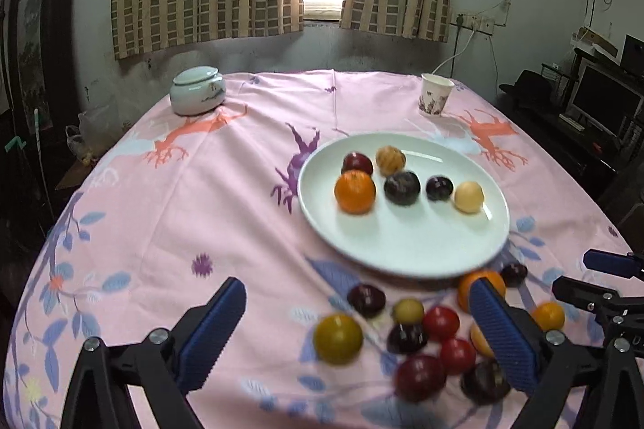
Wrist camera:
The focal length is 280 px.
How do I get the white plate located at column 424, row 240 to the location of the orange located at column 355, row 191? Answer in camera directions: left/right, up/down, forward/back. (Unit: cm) 7.6 centimeters to the left, 5.3 centimeters up, 0.2 centimeters forward
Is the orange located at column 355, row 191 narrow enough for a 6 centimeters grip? yes
